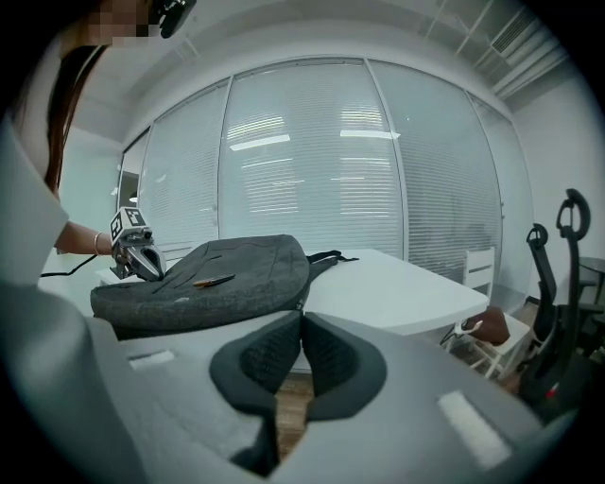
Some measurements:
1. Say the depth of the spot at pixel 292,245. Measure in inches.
13.6 inches.
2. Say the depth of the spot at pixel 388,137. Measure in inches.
25.7 inches.
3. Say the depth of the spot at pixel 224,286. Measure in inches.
7.2 inches.
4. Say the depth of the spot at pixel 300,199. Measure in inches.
29.2 inches.
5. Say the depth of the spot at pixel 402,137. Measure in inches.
25.1 inches.
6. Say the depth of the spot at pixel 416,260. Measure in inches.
27.0 inches.
